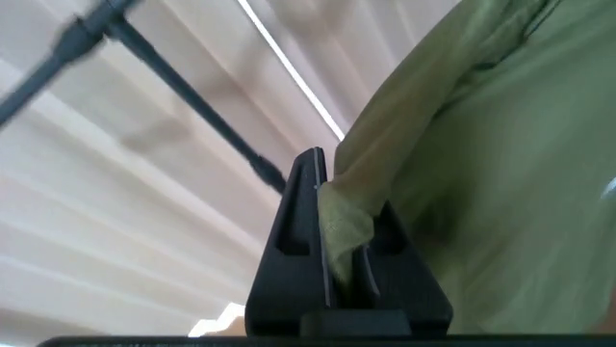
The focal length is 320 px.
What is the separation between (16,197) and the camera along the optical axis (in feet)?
2.23

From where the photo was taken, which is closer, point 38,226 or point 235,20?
point 235,20

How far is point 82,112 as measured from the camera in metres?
0.58

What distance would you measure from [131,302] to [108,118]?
68.8cm

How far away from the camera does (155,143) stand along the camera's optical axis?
663 millimetres

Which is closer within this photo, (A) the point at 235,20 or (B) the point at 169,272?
(A) the point at 235,20

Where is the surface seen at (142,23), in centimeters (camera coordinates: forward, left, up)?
(52.6, 27.4, 25.2)

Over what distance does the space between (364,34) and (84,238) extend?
0.83m

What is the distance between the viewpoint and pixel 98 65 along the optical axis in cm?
54.2

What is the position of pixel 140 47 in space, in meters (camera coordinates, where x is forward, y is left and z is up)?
(0.354, 0.187, 0.142)

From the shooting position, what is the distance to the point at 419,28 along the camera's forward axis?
0.64m

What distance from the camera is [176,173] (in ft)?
2.38

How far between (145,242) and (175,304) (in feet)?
1.10

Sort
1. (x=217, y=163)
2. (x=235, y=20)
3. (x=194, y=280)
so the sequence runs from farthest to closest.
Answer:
(x=194, y=280) → (x=217, y=163) → (x=235, y=20)

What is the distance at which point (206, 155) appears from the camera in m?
0.71

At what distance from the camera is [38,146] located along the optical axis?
2.013 feet

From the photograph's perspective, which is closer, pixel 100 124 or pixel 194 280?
pixel 100 124

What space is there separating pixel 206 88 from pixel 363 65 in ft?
1.07

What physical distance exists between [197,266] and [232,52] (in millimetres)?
667

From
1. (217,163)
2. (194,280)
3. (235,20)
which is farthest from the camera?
(194,280)

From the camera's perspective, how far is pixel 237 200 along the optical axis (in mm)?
815

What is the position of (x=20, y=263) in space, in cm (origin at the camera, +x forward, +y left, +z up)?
(81.8, 74.7, -23.8)

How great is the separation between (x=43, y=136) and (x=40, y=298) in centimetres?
62.5
